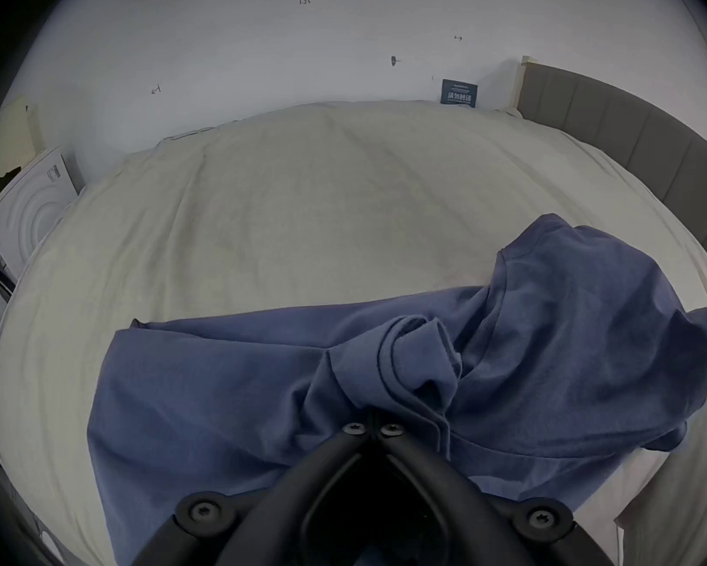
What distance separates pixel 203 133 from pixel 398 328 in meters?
0.926

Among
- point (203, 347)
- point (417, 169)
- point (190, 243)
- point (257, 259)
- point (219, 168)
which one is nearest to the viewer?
point (203, 347)

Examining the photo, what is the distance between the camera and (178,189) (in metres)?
0.296

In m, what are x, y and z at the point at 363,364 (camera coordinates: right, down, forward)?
(0.004, 0.035, 0.101)

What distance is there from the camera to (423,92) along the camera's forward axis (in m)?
0.836

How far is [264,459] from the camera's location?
0.307ft

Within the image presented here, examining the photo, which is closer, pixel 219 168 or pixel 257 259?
pixel 257 259

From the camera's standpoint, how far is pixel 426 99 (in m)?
0.859

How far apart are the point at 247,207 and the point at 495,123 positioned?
0.698m

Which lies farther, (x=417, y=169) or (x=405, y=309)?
(x=417, y=169)

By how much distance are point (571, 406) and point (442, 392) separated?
81mm

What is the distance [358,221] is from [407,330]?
0.127 meters

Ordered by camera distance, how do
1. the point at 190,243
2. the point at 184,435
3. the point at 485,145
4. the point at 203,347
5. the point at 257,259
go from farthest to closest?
the point at 485,145 > the point at 190,243 > the point at 257,259 > the point at 203,347 > the point at 184,435

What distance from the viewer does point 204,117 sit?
2.543 ft

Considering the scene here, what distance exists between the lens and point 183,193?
0.282 metres

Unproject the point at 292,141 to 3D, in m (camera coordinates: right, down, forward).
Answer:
(-0.108, -0.243, 0.375)

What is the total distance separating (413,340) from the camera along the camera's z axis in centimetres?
10.0

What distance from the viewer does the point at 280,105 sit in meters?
0.817

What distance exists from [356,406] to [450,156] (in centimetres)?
34.9

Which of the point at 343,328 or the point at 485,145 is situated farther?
the point at 485,145

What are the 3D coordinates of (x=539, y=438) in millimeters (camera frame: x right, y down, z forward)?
(96, 80, 85)

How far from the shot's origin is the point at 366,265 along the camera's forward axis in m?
0.176

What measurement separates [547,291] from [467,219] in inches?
4.32
